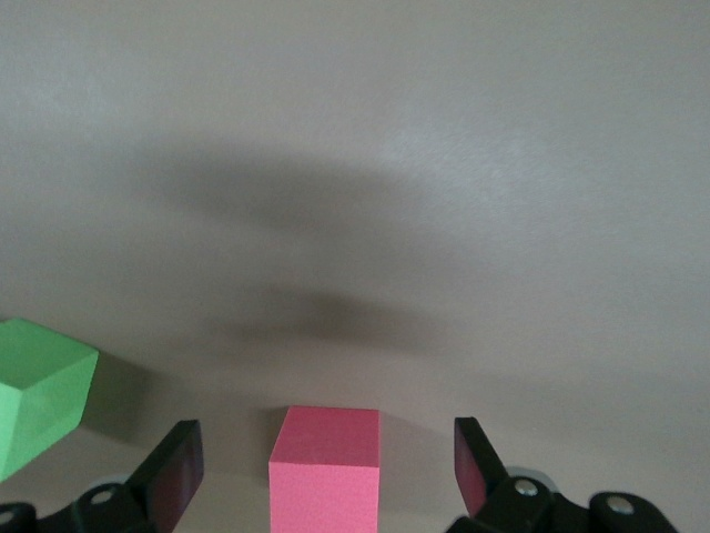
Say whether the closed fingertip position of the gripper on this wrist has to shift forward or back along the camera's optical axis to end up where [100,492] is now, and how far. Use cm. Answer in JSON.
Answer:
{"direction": "back", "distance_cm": 6.1}

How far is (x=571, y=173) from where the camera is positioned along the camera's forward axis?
0.246m

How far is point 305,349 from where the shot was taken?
0.277 m

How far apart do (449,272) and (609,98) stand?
13.1 centimetres

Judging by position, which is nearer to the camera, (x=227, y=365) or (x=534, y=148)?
(x=534, y=148)

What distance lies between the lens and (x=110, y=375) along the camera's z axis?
0.289m

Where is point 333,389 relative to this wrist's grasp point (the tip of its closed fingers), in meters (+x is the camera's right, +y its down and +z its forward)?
(-0.005, 0.019, 0.117)

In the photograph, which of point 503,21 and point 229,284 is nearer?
point 503,21

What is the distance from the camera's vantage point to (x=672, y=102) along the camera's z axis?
9.27 inches

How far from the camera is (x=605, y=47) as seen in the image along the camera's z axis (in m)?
0.232

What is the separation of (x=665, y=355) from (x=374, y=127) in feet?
0.742

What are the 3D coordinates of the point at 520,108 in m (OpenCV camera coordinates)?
(0.092, -0.090, 0.241)

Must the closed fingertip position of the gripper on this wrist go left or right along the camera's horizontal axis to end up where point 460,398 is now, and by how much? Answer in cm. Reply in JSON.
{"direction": "right", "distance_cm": 7.8}

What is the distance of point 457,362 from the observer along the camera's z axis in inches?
10.72

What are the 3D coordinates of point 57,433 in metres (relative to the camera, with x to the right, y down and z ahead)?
(-0.193, 0.106, 0.273)

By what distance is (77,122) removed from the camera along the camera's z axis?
25.7 cm

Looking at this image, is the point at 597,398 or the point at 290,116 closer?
the point at 290,116

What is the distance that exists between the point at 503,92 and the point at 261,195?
152mm

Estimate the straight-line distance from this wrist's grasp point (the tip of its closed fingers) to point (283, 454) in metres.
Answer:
0.090

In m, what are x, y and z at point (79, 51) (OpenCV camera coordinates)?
(-0.163, -0.127, 0.250)

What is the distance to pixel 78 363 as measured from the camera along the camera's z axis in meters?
0.268

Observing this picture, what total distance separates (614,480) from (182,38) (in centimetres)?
38.5

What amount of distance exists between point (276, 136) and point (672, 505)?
348mm

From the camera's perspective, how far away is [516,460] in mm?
283

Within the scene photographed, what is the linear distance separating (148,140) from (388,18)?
15.8cm
